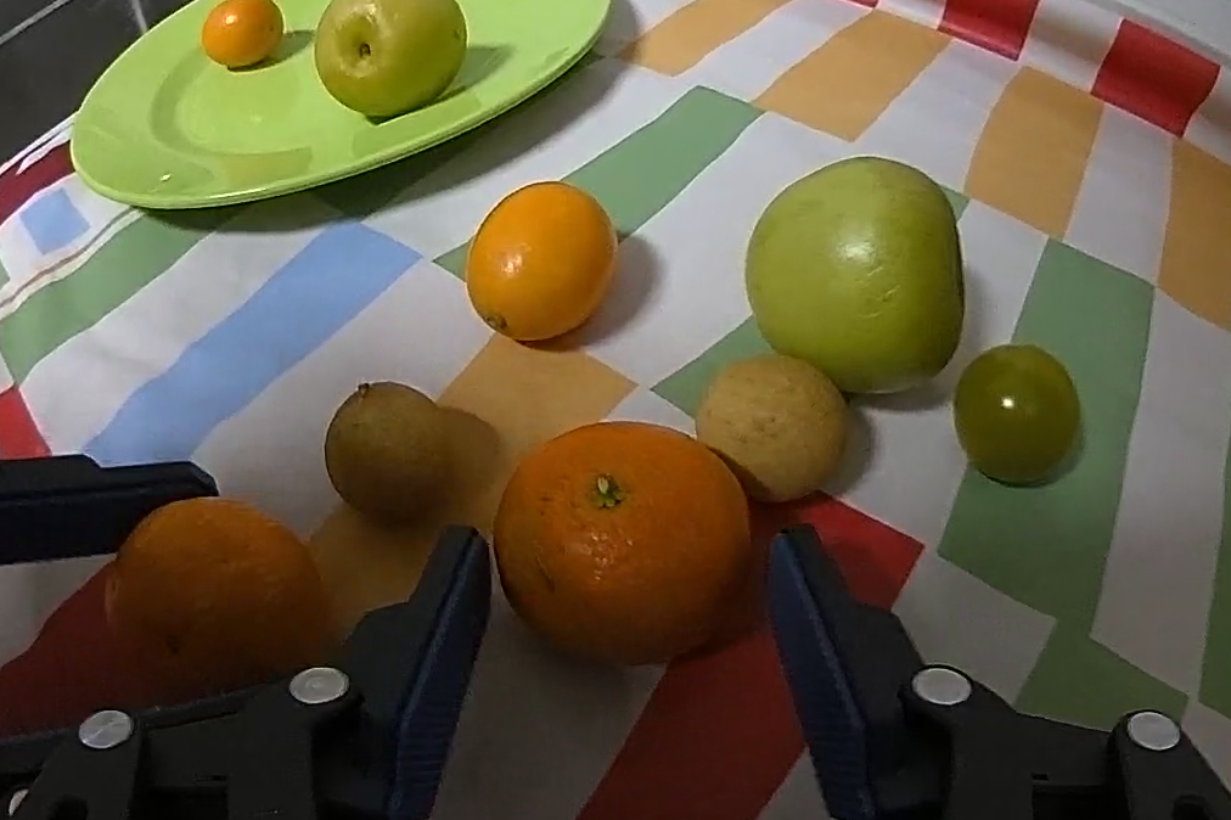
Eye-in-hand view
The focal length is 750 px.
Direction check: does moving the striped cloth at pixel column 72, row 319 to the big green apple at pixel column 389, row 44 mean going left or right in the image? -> right
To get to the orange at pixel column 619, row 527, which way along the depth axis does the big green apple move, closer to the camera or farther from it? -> closer
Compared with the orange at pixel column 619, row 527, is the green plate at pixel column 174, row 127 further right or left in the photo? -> left
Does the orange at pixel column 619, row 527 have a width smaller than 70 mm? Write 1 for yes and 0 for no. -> 1
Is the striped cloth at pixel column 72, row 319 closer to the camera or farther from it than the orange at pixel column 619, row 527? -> farther
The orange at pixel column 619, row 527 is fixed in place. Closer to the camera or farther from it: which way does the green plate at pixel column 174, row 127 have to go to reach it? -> closer
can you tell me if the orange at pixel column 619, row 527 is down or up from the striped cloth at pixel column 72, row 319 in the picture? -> down
